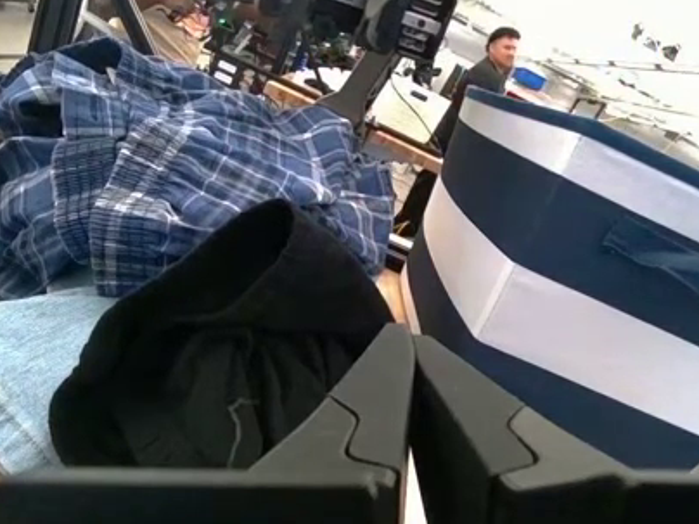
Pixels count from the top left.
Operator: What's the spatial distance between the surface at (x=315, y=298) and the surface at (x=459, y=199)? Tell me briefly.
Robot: Straight line: 28.1 centimeters.
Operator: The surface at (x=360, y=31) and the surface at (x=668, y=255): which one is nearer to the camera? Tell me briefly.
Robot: Closer: the surface at (x=668, y=255)
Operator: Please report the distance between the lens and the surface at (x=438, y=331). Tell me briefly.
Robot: Close to 47.4 centimeters.
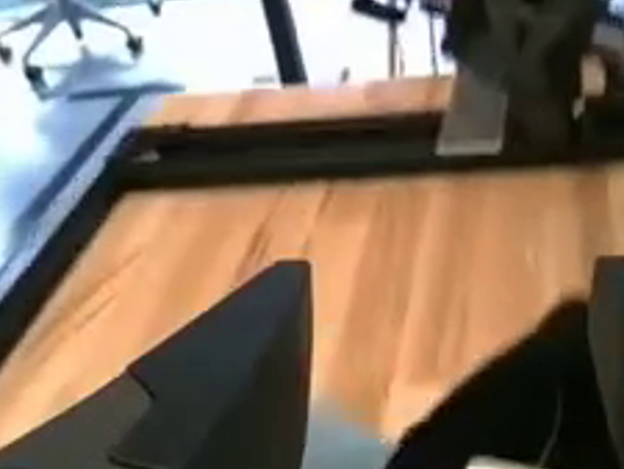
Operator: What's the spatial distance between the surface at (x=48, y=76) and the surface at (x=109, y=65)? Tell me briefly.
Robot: Straight line: 26.0 centimeters.
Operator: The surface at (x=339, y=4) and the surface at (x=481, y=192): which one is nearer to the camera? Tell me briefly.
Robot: Closer: the surface at (x=481, y=192)
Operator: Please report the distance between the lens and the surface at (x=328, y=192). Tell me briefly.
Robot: Close to 72.8 centimeters.
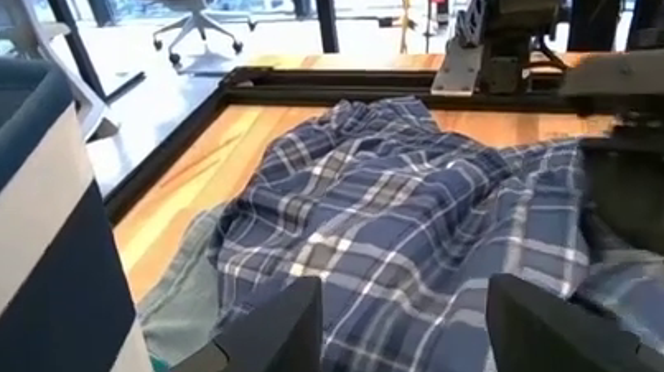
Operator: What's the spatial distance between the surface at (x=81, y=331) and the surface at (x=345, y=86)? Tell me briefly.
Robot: Straight line: 60.6 centimeters.
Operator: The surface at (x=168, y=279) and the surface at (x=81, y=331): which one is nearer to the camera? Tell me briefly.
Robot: Closer: the surface at (x=81, y=331)
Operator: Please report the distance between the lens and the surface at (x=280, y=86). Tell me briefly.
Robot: Close to 76.5 centimeters.
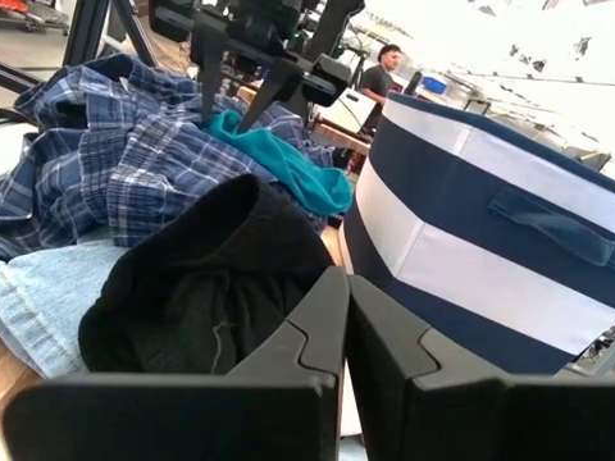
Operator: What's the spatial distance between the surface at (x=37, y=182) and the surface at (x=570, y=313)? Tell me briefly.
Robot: Straight line: 51.5 centimeters.
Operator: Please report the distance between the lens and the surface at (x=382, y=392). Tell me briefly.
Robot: Close to 7.5 centimeters.
